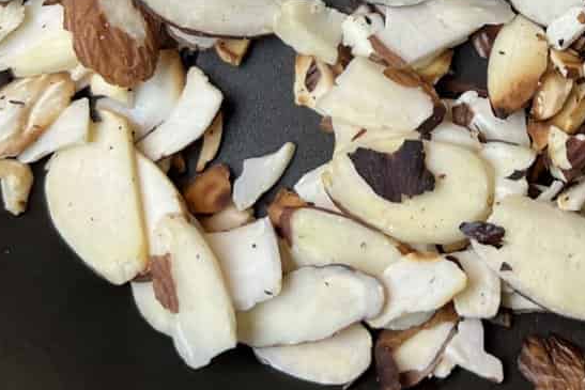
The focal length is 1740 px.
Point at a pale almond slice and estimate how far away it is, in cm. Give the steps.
Position in the image: (101, 201)
Edges: (97, 122), (114, 283)
Size in pixels = sqrt((114 - 97)^2 + (283 - 122)^2) = 162 px
Physical size: about 2.0 cm
Depth = focal length * physical size / size in pixels = 1740 * 2.0 / 162 = 21.5 cm
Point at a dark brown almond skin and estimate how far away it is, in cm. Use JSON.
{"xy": [101, 28], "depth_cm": 21.5}
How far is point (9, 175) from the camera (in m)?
0.217
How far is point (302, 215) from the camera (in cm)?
21.6
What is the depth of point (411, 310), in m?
0.212
